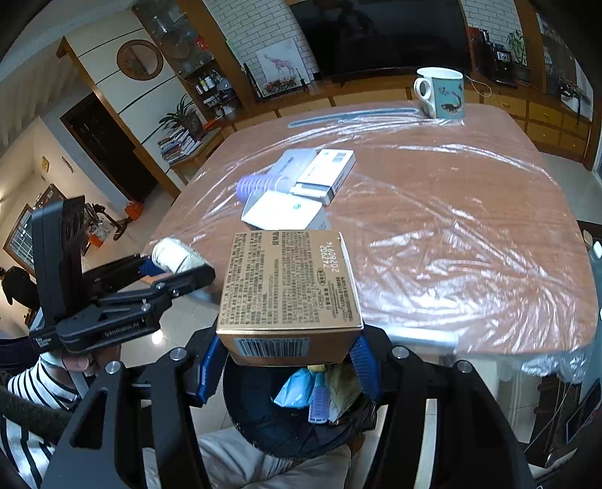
What's the depth to point (352,335)? Tell me briefly.
The estimated depth of point (352,335) from the camera is 8.4 cm.
What's the depth to point (125,236)? Tell me briefly.
The estimated depth of point (125,236) from the camera is 263.2 cm.
What's the depth to point (306,353)? Tell me briefly.
The estimated depth of point (306,353) from the camera is 9.4 cm.
What's the depth to point (243,201)? Tell me briefly.
The estimated depth of point (243,201) from the camera is 30.5 cm.
